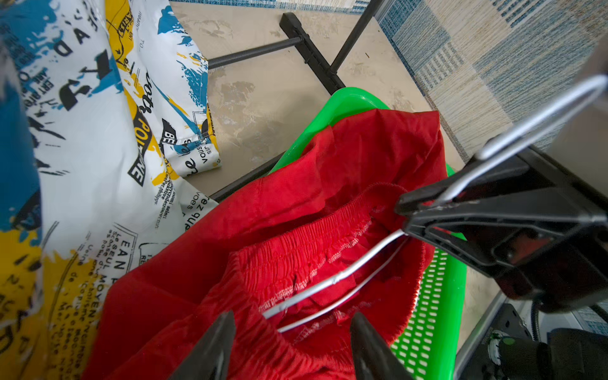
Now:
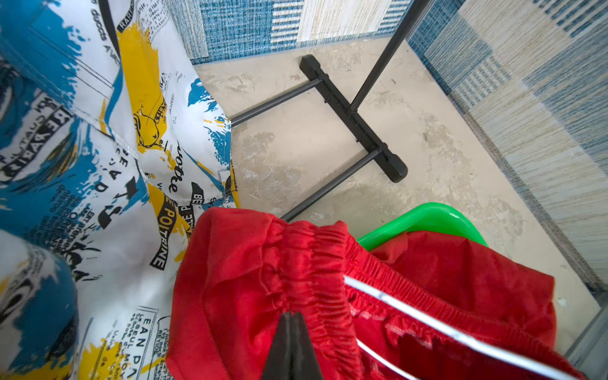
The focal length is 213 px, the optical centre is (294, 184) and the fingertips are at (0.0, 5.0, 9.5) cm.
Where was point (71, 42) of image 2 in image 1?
out of view
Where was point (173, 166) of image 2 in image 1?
[141, 94]
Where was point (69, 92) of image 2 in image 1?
out of view
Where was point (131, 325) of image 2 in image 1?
[108, 243]
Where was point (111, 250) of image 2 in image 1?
[79, 142]
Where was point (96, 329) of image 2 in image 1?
[62, 236]
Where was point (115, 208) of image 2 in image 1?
[82, 86]
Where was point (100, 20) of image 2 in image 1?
out of view
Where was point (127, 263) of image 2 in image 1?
[101, 162]
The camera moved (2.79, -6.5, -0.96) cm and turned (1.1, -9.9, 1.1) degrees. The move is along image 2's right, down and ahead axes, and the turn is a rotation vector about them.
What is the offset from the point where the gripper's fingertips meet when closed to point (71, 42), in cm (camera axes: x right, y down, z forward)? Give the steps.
In image 1: out of view, so can't triangulate
Depth ≈ 11.2 cm
Right of the camera ≈ -11.8 cm
Down from the camera ≈ -7.1 cm
Offset = (right, down, depth) − fingertips = (-11.8, -7.1, 11.2) − (0.0, 5.0, 9.5) = (-11.8, -12.1, 1.7) cm
Between the fingers? no
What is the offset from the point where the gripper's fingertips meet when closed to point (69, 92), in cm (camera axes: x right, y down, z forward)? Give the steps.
In image 1: out of view, so can't triangulate
Depth ≈ 11.6 cm
Right of the camera ≈ -12.3 cm
Down from the camera ≈ -4.7 cm
Offset = (right, down, depth) − fingertips = (-12.3, -4.7, 11.6) − (0.0, 5.0, 9.5) = (-12.3, -9.7, 2.1) cm
Between the fingers? no
